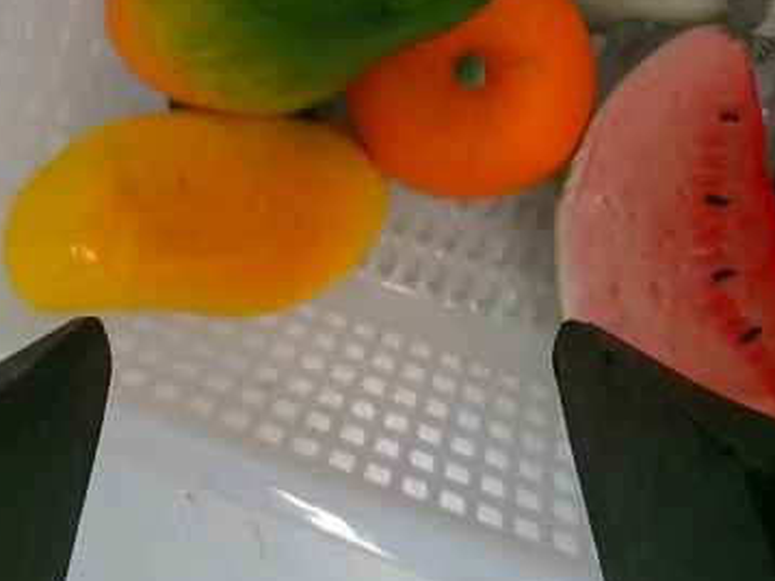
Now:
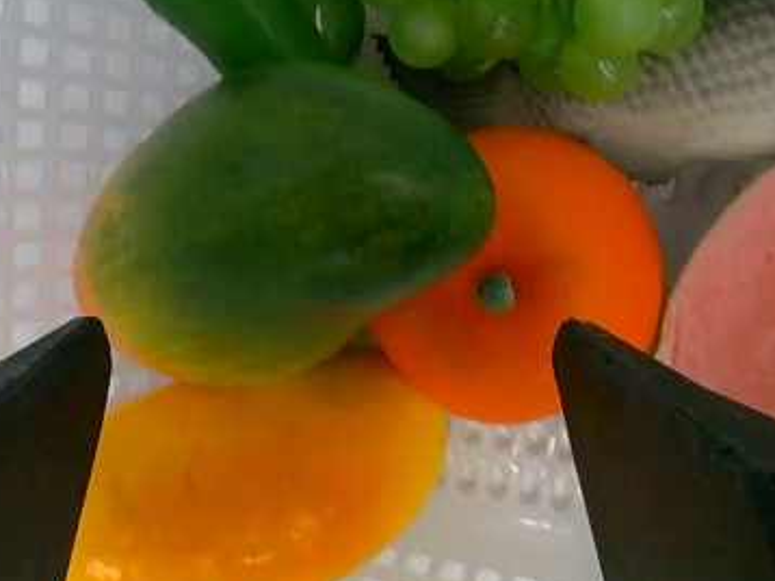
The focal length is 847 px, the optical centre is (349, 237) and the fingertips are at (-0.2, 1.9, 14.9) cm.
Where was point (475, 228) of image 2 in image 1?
out of view
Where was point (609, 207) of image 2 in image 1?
[568, 25]
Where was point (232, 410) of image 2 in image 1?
[225, 134]
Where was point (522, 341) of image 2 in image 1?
[483, 120]
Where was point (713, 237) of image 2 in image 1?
[636, 73]
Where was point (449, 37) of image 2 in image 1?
out of view
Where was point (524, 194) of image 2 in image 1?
out of view
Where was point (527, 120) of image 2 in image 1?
out of view
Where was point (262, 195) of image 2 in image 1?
out of view
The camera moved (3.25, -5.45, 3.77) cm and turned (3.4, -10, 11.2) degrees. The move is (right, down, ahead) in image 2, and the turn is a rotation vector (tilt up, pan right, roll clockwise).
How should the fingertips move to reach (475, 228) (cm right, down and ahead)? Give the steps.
In image 1: out of view, so can't triangulate
Estimated depth ≈ 15.6 cm
Right of the camera = (x - centre x) · depth / focal length = (475 - 349) · 15.6 / 847 = 2.3 cm
Down from the camera = (y - centre y) · depth / focal length = (228 - 237) · 15.6 / 847 = -0.2 cm
Offset = (right, down, depth) - fingertips = (2.3, -0.2, 15.6) - (-0.2, 1.9, 14.9) = (2.5, -2.1, 0.7) cm
If I closed now, would that point be between the fingertips? no
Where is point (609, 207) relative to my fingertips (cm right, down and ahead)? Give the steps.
In image 1: (568, 25)
Lens distortion: small
With the camera's turn undone = (568, 25) rotated by (-3.4, 10, -11.2) degrees = (685, 12)
Parallax in y = 12 - 207 = -195 px
Pixels from centre = 12 - 237 = -225 px
Depth = (focal length · move down - pixels from centre · move ahead) / parallax = (847 · (-5.45) - (-225) · 3.77) / (-195) = (-4616.15 - (-848.25)) / (-195) = -3767.9 / (-195) = 19.3 cm
Right of the camera = (x - centre x) · depth / focal length = (609 - 349) · 19.3 / 847 = 5.9 cm
Down from the camera = (y - centre y) · depth / focal length = (207 - 237) · 19.3 / 847 = -0.7 cm
Offset = (right, down, depth) - fingertips = (5.9, -0.7, 19.3) - (-0.2, 1.9, 14.9) = (6.1, -2.6, 4.4) cm
If I closed now, would that point be between the fingertips? no
